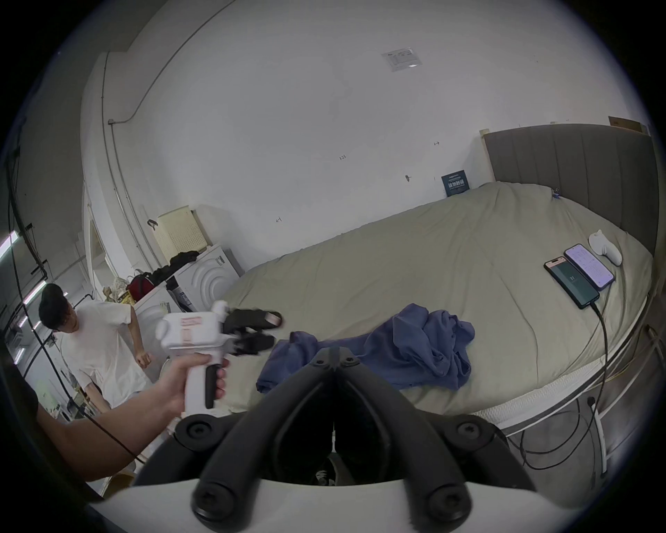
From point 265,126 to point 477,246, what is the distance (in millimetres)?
1460

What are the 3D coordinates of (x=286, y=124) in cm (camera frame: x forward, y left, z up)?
(109.5, 31.8, 97.5)

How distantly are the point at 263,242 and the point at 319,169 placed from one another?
758 millimetres

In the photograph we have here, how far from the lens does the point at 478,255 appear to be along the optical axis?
1.473 feet

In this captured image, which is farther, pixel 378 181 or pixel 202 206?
pixel 202 206

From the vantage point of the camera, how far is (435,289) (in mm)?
434

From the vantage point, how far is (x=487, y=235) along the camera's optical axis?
1.617ft

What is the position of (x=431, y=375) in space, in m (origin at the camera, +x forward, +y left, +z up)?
(0.238, -0.145, -0.160)

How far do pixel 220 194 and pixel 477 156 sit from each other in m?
1.990

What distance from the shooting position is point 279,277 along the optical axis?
3.381ft

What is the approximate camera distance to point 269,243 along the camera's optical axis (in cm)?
157.1

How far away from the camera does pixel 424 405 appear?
0.747 feet

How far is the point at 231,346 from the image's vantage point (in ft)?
0.900

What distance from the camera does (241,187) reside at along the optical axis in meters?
1.386

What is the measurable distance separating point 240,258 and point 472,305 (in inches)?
71.21

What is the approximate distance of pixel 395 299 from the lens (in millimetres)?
478

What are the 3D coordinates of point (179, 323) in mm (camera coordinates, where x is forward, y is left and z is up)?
(242, 243, -90)

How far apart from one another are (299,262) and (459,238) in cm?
81.6

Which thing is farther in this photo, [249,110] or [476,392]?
[249,110]

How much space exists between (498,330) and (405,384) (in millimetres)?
196

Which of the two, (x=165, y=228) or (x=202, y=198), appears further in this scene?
(x=202, y=198)

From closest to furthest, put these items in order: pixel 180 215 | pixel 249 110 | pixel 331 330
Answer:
pixel 331 330
pixel 249 110
pixel 180 215

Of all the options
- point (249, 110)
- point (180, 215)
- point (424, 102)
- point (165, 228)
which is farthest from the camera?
point (180, 215)
